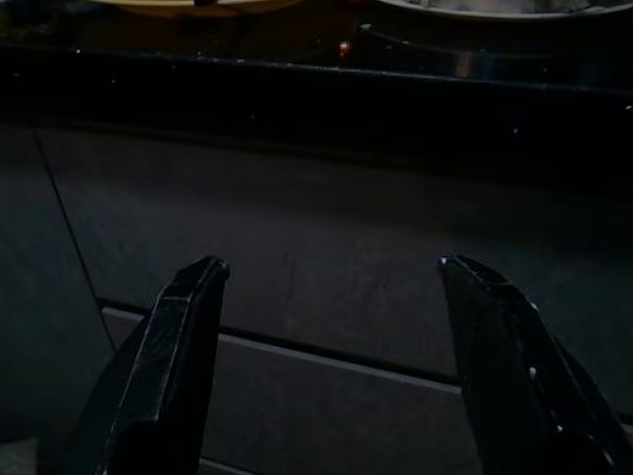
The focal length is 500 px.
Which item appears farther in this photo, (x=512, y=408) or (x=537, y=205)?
(x=537, y=205)

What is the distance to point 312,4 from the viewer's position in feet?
1.121

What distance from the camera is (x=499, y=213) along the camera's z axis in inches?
11.31

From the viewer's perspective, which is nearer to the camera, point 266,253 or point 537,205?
point 537,205

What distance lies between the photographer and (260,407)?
47.2 centimetres

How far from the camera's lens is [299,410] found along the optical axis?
0.458 metres

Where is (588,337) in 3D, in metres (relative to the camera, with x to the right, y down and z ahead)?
(0.173, 0.063, 0.325)

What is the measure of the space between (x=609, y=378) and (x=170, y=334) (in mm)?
351

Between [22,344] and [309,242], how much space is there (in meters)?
0.397

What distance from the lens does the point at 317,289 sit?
0.364 metres

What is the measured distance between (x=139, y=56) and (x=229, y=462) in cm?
44.5

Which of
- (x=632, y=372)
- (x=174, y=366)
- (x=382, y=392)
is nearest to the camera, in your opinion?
(x=174, y=366)

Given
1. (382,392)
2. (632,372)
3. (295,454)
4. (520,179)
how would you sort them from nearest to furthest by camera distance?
1. (520,179)
2. (632,372)
3. (382,392)
4. (295,454)

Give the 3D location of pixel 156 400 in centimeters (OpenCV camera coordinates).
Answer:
(-2.2, 2.2, 6.8)

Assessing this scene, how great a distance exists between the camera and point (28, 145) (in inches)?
14.15

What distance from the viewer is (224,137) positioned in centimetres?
30.7

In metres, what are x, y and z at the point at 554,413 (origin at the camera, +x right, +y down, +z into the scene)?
(0.032, 0.024, 0.069)

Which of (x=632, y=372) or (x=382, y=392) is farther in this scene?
(x=382, y=392)

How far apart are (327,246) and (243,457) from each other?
0.312 metres

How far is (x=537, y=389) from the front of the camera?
0.072 m

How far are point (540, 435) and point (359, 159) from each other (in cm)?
23.2

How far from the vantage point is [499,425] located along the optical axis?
0.273ft
